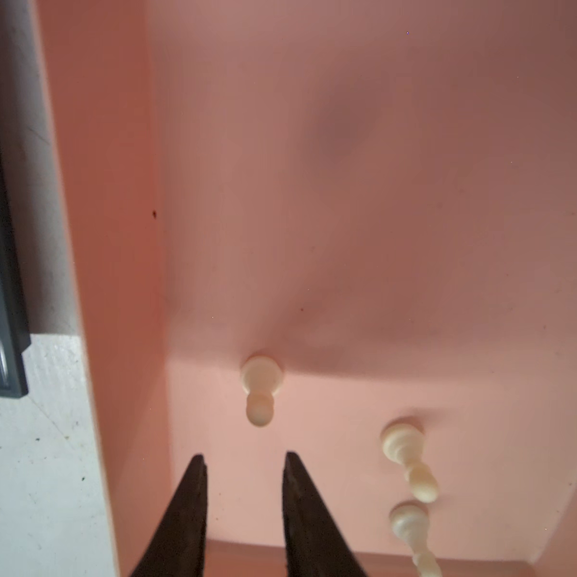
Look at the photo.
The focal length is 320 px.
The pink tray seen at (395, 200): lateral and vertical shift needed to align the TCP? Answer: right 49 mm / up 65 mm
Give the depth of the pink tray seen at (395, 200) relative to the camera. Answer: 100 mm
